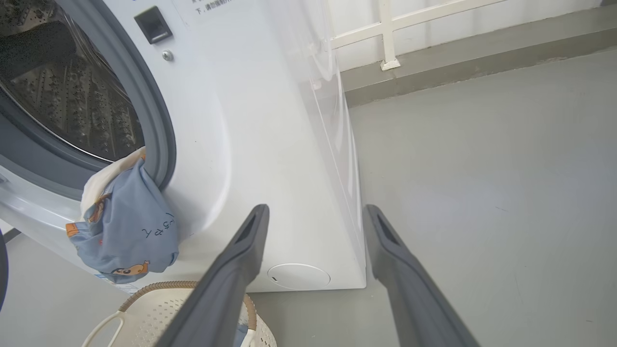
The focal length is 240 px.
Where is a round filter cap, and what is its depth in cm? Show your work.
Position in the image: (299, 276)
Endpoints: (268, 277), (329, 277)
Span in pixels = 329 - 268 = 61 px
True span ~ 10.3 cm
Distance from the camera = focal length * true span / span in pixels = 240 * 10.3 / 61 = 40.5 cm
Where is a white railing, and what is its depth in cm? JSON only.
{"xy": [385, 33], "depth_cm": 81.1}
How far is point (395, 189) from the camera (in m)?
0.56
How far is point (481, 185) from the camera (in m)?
0.49
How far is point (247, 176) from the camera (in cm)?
24.2
